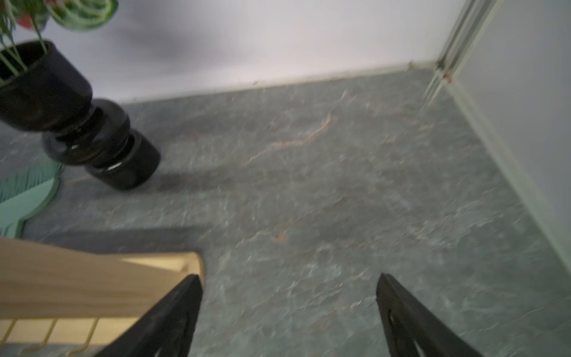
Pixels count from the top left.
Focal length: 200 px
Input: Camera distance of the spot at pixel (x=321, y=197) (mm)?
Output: about 288 mm
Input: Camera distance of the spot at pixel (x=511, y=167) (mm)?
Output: about 280 mm
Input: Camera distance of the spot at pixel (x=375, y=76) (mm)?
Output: about 411 mm
